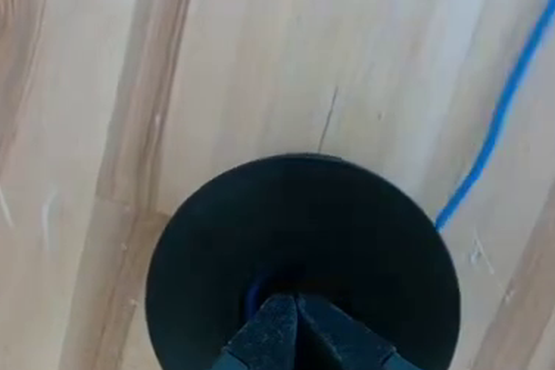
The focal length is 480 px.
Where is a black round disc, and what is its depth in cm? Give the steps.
Pixel: (354, 233)
Endpoints: (148, 276), (451, 261)
Span in pixels = √((451 − 148)² + (276 − 261)²) = 303 px
Real span ≈ 7.6 cm
Depth = focal length × real span / span in pixels = 480 × 7.6 / 303 = 12.0 cm
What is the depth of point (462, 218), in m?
0.125
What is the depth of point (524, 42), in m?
0.117
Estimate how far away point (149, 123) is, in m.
0.130
